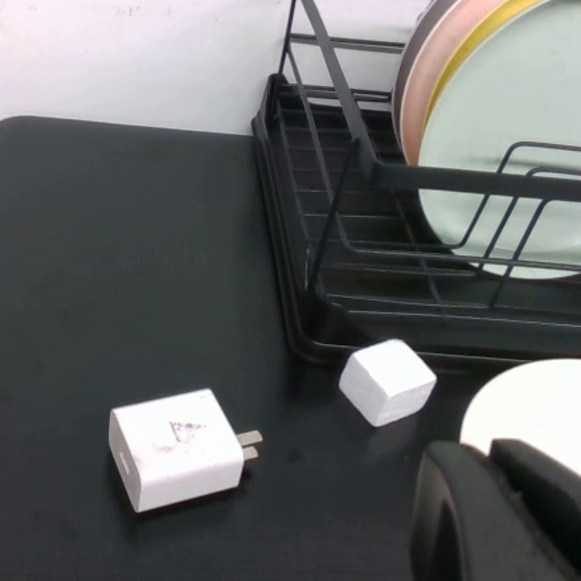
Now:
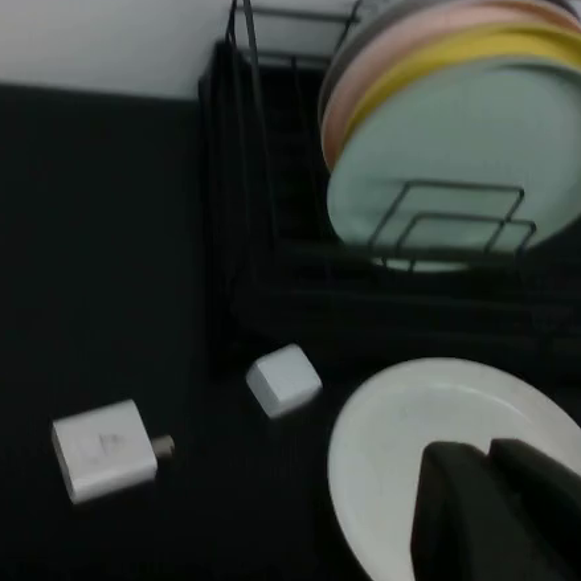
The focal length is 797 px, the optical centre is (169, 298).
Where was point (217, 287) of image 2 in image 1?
[294, 290]
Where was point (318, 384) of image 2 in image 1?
[432, 381]
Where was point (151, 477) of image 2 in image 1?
[235, 481]
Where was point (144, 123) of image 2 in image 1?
[197, 153]
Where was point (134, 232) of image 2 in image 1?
[192, 243]
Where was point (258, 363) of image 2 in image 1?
[357, 356]
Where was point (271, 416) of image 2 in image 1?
[375, 422]
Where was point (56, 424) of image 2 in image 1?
[116, 411]
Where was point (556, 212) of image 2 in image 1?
out of view
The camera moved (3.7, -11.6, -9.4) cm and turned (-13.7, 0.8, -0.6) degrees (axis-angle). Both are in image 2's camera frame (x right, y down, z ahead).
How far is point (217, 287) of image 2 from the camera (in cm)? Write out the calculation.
In image 1: (294, 290)
Lens distortion: small
Without the rotation = (294, 290) rotated by (13.7, -0.8, 0.6) degrees = (287, 97)
Parallax in y = 97 - 287 = -190 px
Pixels from centre = 97 - 298 = -201 px
Depth = (focal length × move down - pixels from centre × move ahead) / parallax = (797 × (-11.6) - (-201) × (-9.4)) / (-190) = (-9245.2 - 1889.4) / (-190) = -11134.6 / (-190) = 58.6 cm
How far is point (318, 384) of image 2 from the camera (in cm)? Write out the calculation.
In image 1: (432, 381)
Lens distortion: small
Without the rotation = (432, 381) rotated by (13.7, -0.8, 0.6) degrees = (421, 192)
Parallax in y = 192 - 384 = -192 px
Pixels from centre = 192 - 298 = -106 px
Depth = (focal length × move down - pixels from centre × move ahead) / parallax = (797 × (-11.6) - (-106) × (-9.4)) / (-192) = (-9245.2 - 996.4) / (-192) = -10241.6 / (-192) = 53.3 cm
